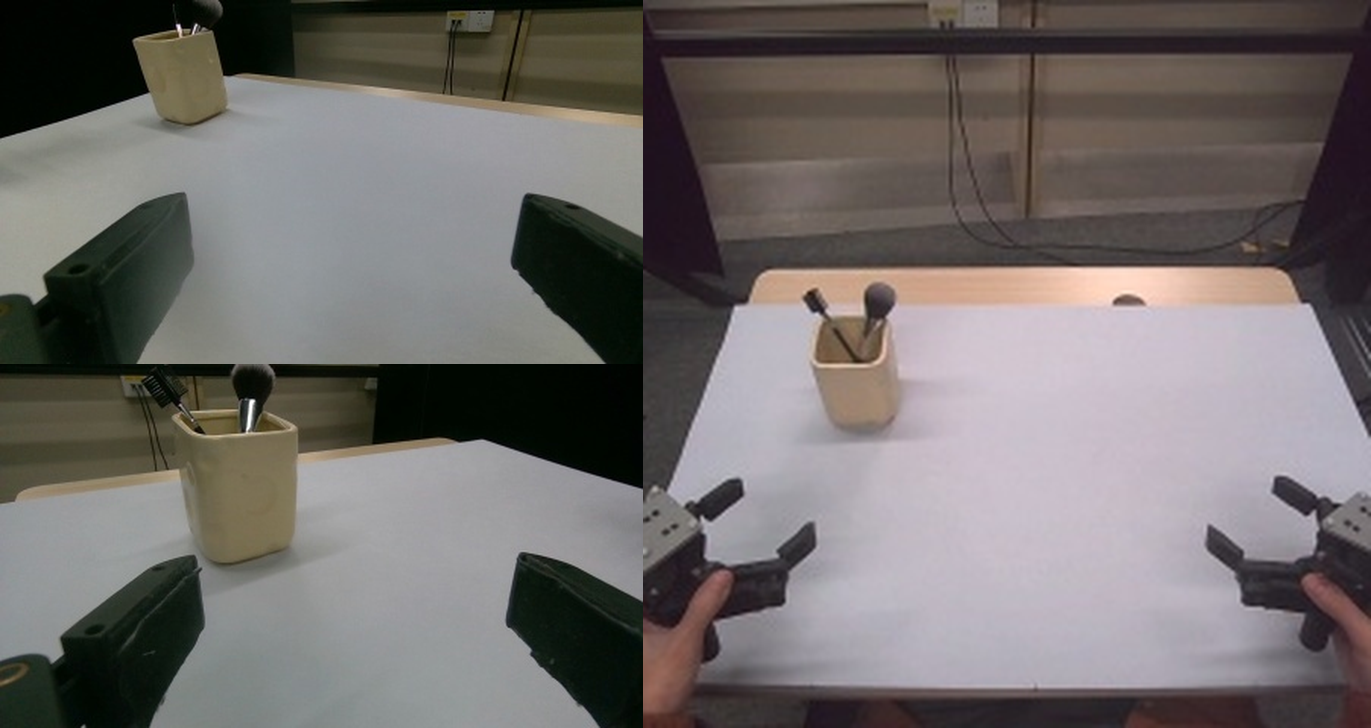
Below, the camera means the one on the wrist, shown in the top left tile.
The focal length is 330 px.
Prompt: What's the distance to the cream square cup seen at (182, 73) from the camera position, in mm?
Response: 406

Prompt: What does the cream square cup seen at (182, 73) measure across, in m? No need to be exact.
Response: 0.10

